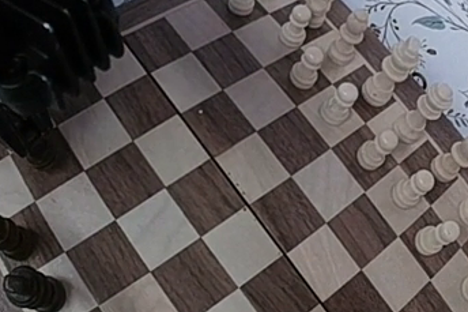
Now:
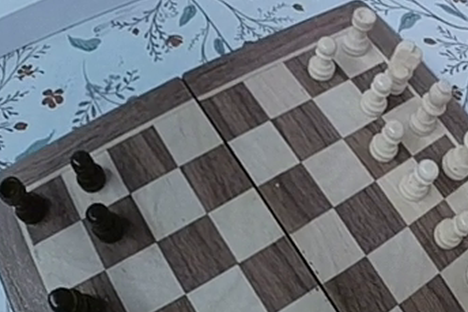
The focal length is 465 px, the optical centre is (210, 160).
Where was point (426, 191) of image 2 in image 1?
[347, 115]
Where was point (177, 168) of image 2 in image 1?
[102, 99]
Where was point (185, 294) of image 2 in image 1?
[115, 220]
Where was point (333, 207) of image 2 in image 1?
[257, 131]
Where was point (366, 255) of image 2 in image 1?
[291, 175]
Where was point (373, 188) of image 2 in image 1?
[295, 113]
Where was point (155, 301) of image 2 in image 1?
[86, 229]
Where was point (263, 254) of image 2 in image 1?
[189, 177]
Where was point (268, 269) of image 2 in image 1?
[195, 191]
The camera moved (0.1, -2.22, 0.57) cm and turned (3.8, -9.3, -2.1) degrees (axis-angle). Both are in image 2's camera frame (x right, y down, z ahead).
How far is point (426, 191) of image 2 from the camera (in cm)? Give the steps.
Same point in image 1: (347, 115)
Lens distortion: too large to triangulate
Depth ≈ 22.9 cm
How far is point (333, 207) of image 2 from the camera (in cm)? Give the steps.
Same point in image 1: (257, 131)
Lens distortion: small
Without the rotation = (257, 131) rotated by (-3.8, 9.3, 2.1) degrees = (336, 165)
Disparity in y = 165 - 207 = -42 px
Pixels from centre = 165 - 160 = 5 px
Depth = (focal length · move down - pixels from centre · move ahead) / disparity = (465 · (-2.22) - 5 · 0.57) / (-42) = (-1032.3 - 2.85) / (-42) = -1035.15 / (-42) = 24.6 cm
